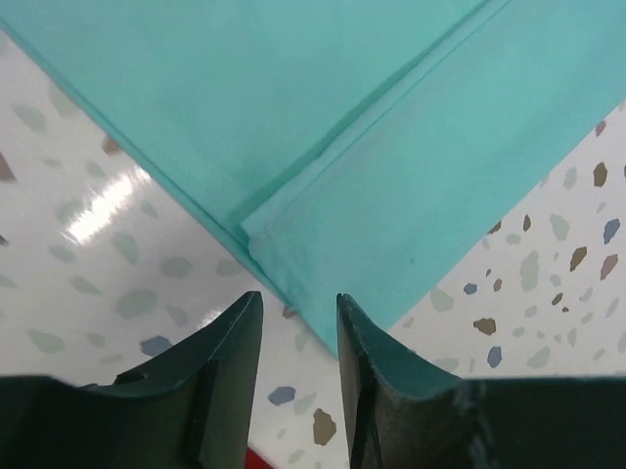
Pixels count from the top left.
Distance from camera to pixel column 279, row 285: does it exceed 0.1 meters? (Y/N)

Y

